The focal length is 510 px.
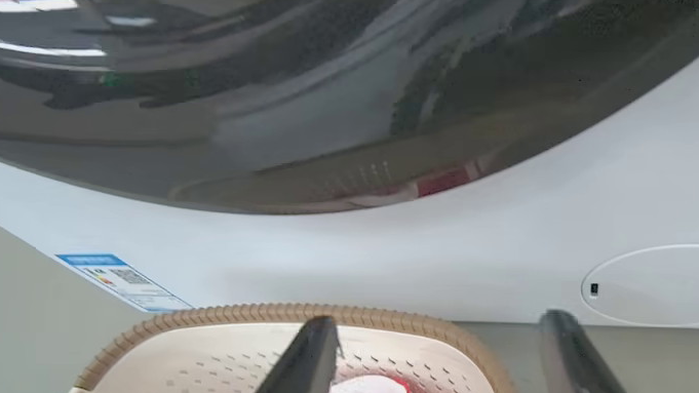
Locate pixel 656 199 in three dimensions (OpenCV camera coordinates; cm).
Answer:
(14.0, 0.1, 21.2)

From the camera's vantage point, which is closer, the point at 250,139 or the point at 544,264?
the point at 250,139

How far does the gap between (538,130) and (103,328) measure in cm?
56.4

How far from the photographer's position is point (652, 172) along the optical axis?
0.200 metres

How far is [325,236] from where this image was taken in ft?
1.115

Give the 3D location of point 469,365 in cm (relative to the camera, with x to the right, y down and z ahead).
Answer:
(6.9, 9.8, 27.5)

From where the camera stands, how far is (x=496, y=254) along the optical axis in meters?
0.297

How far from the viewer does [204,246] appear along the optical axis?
414 mm

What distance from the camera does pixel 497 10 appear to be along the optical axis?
132 mm

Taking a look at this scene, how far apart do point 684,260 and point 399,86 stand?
7.68 inches

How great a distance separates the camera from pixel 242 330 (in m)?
0.337

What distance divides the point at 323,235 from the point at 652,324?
23.8cm

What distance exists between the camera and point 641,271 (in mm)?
266

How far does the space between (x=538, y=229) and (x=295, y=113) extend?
14.6 centimetres

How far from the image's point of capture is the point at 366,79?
0.562 ft

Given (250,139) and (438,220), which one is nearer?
(250,139)

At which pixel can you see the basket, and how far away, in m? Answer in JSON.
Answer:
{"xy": [183, 386], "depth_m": 0.364}
